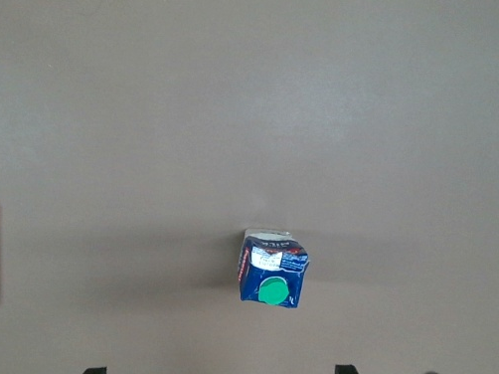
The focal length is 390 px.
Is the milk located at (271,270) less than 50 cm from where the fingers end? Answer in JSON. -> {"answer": true}
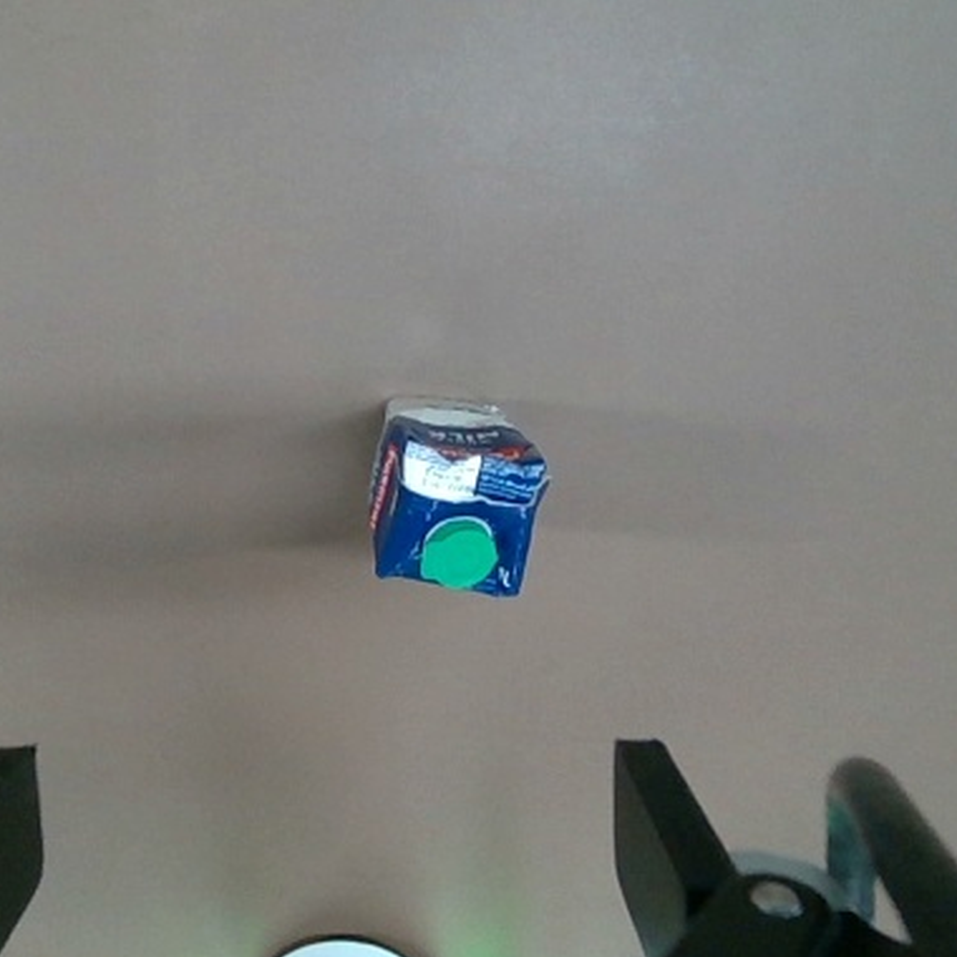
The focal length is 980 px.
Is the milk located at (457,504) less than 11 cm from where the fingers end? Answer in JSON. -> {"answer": false}
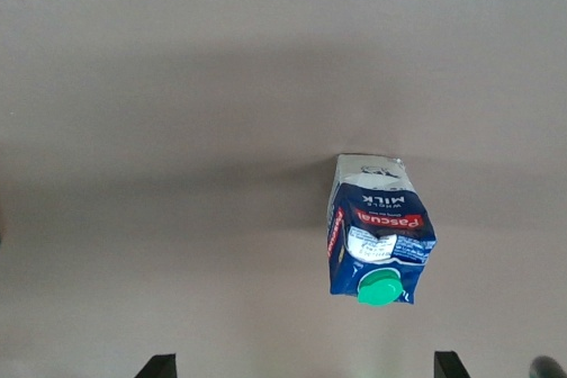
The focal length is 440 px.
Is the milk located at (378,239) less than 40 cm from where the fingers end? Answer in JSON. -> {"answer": true}
